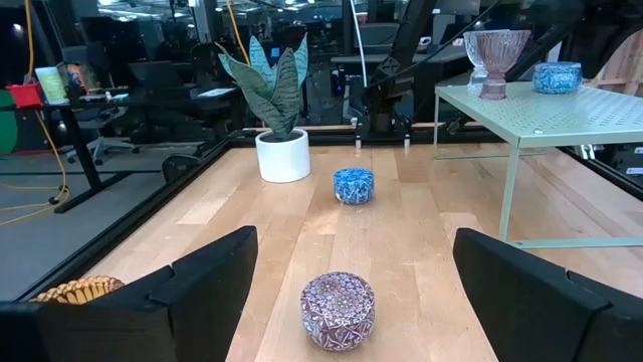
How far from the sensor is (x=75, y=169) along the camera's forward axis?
3.24 meters

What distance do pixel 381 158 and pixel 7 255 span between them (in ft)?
7.79

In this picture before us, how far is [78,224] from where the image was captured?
219.5 cm

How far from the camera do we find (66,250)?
6.237 ft

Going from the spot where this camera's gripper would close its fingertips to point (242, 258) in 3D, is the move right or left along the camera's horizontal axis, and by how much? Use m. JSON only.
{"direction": "left", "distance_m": 0.033}

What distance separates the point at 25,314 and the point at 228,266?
1.91 inches

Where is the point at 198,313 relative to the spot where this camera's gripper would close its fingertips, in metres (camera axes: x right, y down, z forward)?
(-0.037, 0.008, -0.041)

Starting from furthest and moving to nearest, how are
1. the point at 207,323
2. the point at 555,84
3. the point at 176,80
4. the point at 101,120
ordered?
the point at 101,120
the point at 176,80
the point at 555,84
the point at 207,323

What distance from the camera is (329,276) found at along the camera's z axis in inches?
11.67

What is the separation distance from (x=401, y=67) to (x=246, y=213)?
425 mm

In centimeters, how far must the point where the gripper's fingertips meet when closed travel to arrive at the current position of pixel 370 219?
35.1

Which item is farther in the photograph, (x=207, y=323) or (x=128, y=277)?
(x=128, y=277)

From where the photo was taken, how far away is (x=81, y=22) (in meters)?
2.72

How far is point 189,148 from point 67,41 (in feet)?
4.37

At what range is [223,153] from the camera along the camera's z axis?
76.0cm

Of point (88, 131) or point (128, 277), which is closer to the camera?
point (128, 277)

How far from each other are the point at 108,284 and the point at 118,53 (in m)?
3.26

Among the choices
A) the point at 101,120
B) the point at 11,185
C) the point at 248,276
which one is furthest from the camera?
the point at 101,120

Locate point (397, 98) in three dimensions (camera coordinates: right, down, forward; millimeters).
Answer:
(156, -185, 696)

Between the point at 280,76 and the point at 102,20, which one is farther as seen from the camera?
the point at 102,20

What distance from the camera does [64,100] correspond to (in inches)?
80.24

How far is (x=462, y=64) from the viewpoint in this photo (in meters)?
1.19

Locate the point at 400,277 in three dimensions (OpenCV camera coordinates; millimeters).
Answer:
(81, 99, 347)

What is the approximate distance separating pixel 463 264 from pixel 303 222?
368mm

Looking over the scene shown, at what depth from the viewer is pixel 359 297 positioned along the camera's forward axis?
0.27 metres

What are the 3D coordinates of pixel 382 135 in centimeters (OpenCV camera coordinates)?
(13.1, -11.1, 73.5)

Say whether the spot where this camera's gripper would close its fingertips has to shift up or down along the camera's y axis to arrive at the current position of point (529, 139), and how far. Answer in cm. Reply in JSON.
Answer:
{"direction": "up", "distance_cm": 6.4}
